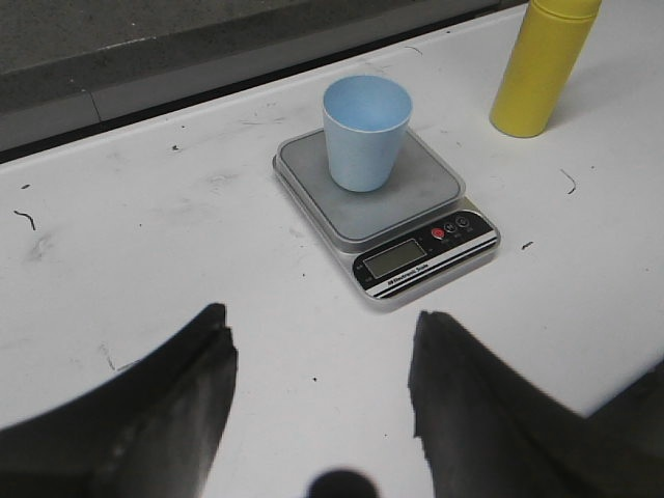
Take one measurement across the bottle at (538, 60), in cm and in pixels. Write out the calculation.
Actual span ~ 6.1 cm
Opposite edges: (513, 49), (569, 73)
Apparent span = sqrt((569 - 513)**2 + (73 - 49)**2) = 61 px
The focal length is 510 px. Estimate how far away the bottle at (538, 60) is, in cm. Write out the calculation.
Depth = focal length * actual span / apparent span = 510 * 6.1 / 61 = 51.0 cm
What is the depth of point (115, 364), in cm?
39.3
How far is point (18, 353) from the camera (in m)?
0.40
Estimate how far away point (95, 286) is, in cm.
43.7
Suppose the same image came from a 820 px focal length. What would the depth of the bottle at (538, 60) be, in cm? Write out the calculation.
Depth = focal length * actual span / apparent span = 820 * 6.1 / 61 = 82.0 cm
